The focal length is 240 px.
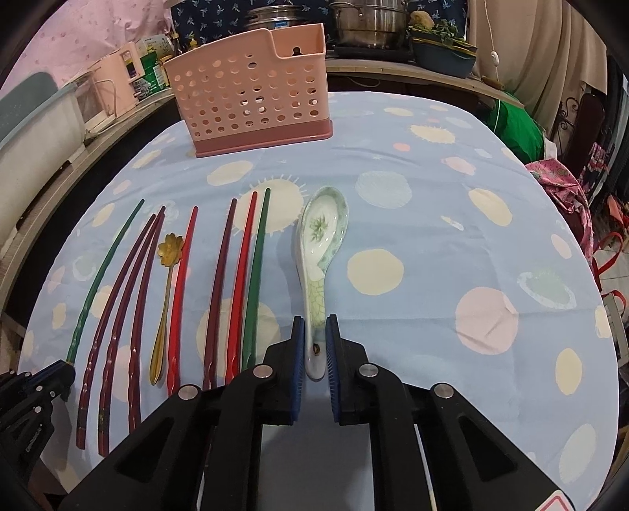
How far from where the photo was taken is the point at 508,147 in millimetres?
628

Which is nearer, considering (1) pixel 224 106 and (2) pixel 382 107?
(1) pixel 224 106

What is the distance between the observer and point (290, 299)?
0.144 metres

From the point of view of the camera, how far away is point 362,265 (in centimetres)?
15.3

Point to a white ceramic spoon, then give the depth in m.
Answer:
(320, 247), 0.156 m

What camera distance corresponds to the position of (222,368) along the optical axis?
0.121 meters

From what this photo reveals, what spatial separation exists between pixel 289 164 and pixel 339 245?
0.393 feet

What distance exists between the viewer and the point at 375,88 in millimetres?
602

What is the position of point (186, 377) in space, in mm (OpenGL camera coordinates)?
(-77, -67, -118)

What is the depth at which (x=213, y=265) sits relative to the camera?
0.544ft

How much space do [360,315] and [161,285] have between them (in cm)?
14.6

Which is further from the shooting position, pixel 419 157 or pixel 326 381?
pixel 419 157

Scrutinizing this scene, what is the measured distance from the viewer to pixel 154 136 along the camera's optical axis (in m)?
0.548

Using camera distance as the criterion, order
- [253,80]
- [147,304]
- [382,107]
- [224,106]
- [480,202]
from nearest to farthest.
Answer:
[147,304] < [480,202] < [253,80] < [224,106] < [382,107]

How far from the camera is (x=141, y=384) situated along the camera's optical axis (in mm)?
114

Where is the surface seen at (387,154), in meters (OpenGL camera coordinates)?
(0.074, 0.114, -0.228)

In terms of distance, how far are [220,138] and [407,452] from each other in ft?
1.081

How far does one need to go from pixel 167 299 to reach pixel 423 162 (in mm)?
262
